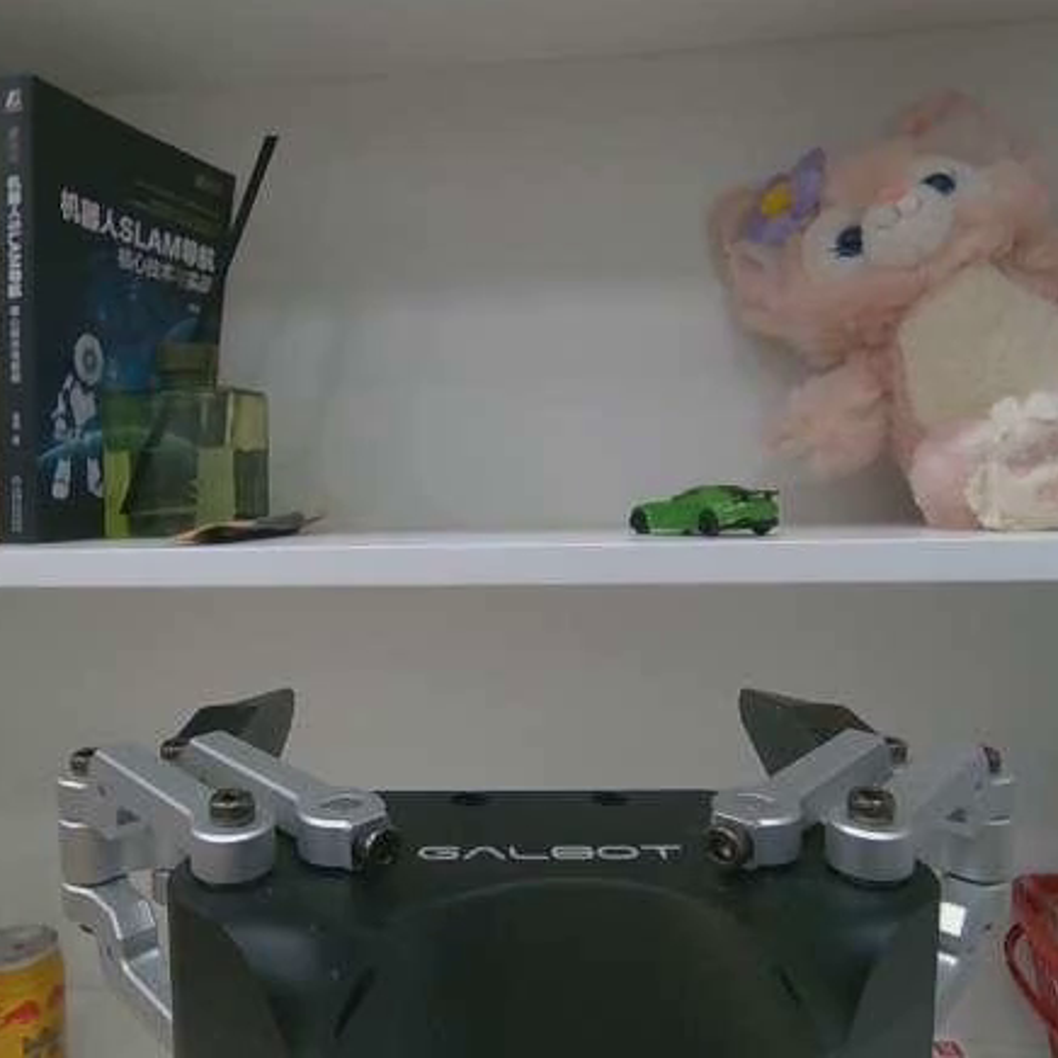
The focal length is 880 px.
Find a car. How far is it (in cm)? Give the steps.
Pixel: (707, 510)
Endpoints: (632, 510), (777, 510)
Span in the image = 777 - 632 = 145 px
True span ≈ 7.6 cm
Depth = focal length × true span / span in the image = 880 × 7.6 / 145 = 46.1 cm
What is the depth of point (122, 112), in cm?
68.8
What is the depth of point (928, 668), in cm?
62.2
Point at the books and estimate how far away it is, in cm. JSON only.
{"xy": [6, 319], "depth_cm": 51.1}
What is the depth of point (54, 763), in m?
0.71
